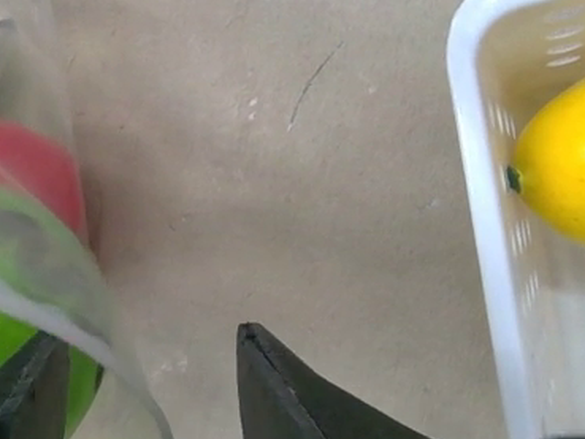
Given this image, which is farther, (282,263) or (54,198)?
(282,263)

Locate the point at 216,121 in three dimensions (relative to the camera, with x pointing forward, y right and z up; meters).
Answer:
(0.265, -0.030, 0.038)

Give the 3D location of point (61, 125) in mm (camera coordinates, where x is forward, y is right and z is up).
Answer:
(284, -99, 40)

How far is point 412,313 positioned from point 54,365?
0.495 feet

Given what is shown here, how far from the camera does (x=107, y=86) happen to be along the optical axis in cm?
28.0

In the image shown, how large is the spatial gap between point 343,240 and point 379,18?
7.7 cm

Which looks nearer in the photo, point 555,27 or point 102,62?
point 555,27

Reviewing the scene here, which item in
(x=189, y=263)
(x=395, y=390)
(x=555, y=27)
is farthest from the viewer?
(x=189, y=263)

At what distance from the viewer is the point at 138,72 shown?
0.275 m

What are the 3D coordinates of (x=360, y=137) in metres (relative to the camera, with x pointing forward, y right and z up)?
(0.248, 0.022, 0.029)

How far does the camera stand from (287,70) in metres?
0.256

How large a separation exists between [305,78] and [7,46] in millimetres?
131

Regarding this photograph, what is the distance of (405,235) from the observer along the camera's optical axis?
0.804ft

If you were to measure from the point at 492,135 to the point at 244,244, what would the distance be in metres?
0.124

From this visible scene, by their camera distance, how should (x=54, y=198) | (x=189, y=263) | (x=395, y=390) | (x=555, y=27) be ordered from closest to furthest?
(x=555, y=27) → (x=54, y=198) → (x=395, y=390) → (x=189, y=263)

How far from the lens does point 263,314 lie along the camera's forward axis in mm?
262

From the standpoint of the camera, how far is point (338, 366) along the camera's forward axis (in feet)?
0.833

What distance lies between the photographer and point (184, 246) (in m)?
0.272

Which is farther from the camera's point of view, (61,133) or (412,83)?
(61,133)

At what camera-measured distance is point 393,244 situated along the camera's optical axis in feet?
0.809

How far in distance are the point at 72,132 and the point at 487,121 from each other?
0.617 feet

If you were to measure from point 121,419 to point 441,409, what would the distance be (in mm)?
130

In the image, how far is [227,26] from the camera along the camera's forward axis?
10.33 inches
